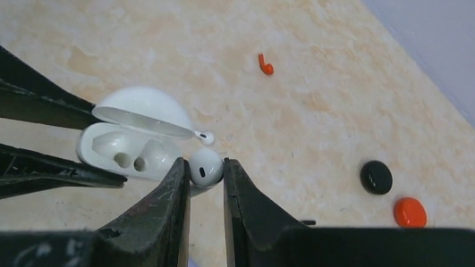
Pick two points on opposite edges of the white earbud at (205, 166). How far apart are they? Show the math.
True size ≈ 1.6 cm
Endpoints: (205, 147), (205, 187)
Apparent size = 187 − 147 = 40 px
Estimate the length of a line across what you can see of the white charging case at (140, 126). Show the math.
True size ≈ 4.0 cm
Endpoints: (124, 174), (153, 89)
Apparent size = √((153 − 124)² + (174 − 89)²) = 90 px
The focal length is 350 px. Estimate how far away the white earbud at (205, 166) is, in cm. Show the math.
Distance from the camera = focal length × true size ÷ apparent size = 350 × 1.6 ÷ 40 = 14.0 cm
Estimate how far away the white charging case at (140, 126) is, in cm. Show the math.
Distance from the camera = focal length × true size ÷ apparent size = 350 × 4.0 ÷ 90 = 15.6 cm
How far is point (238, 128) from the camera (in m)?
0.436
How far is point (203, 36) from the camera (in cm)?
45.8
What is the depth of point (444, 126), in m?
0.613
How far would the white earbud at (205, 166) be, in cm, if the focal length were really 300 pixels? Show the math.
Distance from the camera = focal length × true size ÷ apparent size = 300 × 1.6 ÷ 40 = 12.0 cm
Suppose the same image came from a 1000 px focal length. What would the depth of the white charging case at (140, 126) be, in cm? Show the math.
Distance from the camera = focal length × true size ÷ apparent size = 1000 × 4.0 ÷ 90 = 44.4 cm
